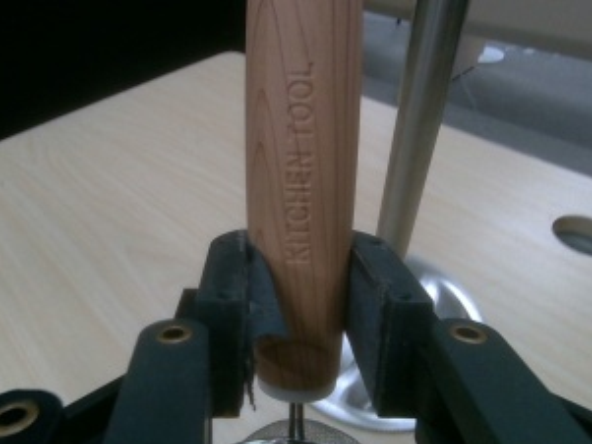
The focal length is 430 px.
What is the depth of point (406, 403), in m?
0.079
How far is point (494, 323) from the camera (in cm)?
29.1
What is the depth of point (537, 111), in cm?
189.3
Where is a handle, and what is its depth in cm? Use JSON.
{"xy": [303, 32], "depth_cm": 7.9}
